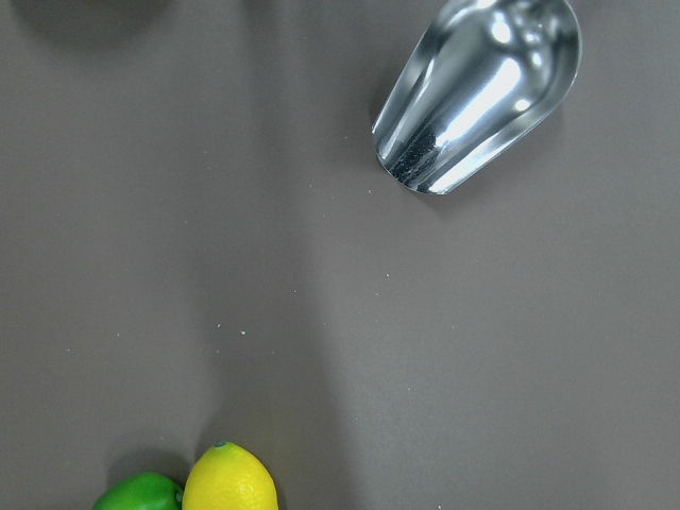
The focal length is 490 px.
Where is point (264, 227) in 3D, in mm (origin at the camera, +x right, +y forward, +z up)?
(-58, 371, 19)

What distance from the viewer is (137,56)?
37.0cm

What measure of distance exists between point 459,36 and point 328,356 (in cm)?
24.4

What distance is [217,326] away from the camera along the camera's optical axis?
378mm

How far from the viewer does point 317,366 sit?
37.5 cm

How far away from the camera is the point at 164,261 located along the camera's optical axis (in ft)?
1.240

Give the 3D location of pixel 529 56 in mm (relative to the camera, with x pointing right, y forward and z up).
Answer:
(125, 326, 131)

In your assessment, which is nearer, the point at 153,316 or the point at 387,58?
the point at 387,58

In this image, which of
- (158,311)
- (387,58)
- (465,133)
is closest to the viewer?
(465,133)

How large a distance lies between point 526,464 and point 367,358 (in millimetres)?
143

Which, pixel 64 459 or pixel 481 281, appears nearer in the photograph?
pixel 481 281

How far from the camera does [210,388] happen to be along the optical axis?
0.382 meters

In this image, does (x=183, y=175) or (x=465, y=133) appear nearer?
(x=465, y=133)

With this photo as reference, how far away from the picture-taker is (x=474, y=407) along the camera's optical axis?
368mm

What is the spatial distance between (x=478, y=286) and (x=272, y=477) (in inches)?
8.53

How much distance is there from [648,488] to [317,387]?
25.7 centimetres

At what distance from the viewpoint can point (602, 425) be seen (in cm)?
36.3

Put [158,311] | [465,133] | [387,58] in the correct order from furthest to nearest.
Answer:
[158,311], [387,58], [465,133]

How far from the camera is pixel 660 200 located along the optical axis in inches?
13.77

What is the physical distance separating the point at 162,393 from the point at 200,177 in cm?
17.1

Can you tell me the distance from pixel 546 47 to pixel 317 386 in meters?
0.287

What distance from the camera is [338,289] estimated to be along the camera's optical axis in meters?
0.370

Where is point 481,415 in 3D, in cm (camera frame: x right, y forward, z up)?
(10.5, 36.8, -12.2)
